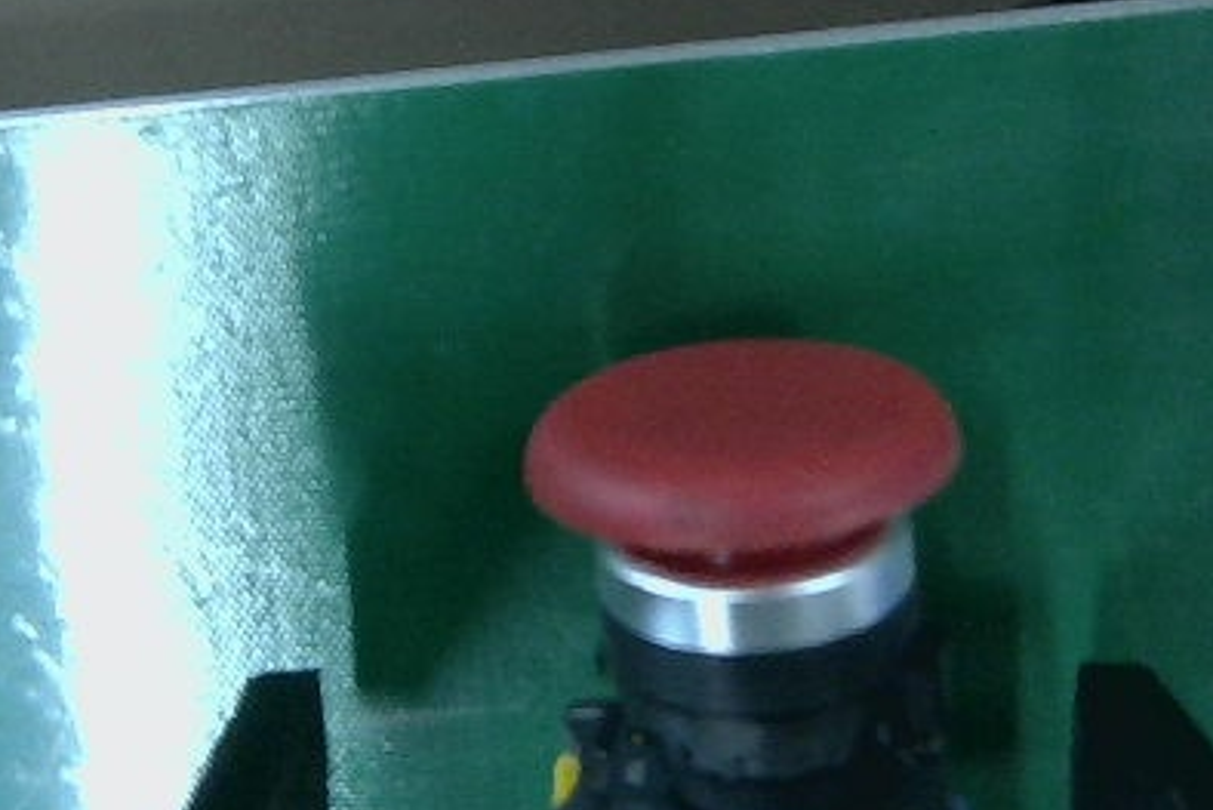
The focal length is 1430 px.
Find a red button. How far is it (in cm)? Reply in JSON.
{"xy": [721, 457], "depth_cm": 13.1}
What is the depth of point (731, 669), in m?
0.132
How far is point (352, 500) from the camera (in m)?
0.157
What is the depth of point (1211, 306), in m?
0.150
